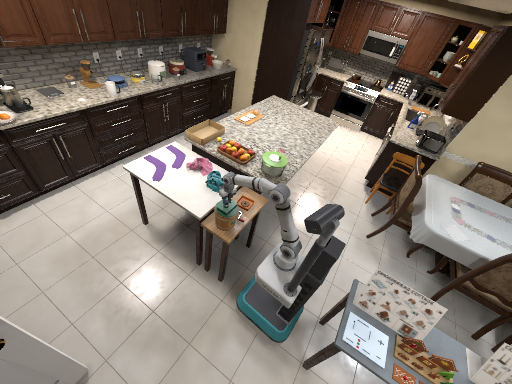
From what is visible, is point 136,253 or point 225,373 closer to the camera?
point 225,373

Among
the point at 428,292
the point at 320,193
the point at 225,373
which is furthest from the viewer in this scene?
the point at 320,193

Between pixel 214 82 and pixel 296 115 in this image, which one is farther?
pixel 214 82

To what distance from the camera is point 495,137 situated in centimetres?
270.6

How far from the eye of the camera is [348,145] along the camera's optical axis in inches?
189.09

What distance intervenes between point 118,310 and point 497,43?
14.607 ft

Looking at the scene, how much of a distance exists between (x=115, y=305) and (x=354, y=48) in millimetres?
5976

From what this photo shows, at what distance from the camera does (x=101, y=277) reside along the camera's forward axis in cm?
207.1

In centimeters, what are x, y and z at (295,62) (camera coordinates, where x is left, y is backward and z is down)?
(-64.3, -369.1, -210.8)

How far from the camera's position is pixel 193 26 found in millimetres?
3400

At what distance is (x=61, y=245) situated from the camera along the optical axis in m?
2.216

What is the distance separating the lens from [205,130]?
8.082ft

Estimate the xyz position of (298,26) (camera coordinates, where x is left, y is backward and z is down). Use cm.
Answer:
(-63.9, -340.8, -248.7)

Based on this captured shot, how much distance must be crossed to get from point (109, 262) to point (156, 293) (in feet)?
1.887

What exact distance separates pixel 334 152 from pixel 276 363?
12.111ft

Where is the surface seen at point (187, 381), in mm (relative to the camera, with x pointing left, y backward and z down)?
(502, -1664, 1390)

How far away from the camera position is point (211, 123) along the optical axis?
99.19 inches

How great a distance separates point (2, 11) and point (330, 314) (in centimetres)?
369.3

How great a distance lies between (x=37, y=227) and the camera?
230.5cm

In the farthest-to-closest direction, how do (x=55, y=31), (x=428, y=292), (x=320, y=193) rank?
(x=320, y=193) > (x=428, y=292) > (x=55, y=31)

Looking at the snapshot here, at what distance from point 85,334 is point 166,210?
1.343 m

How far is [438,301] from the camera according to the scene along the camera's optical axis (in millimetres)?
2505

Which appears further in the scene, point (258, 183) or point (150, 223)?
point (150, 223)
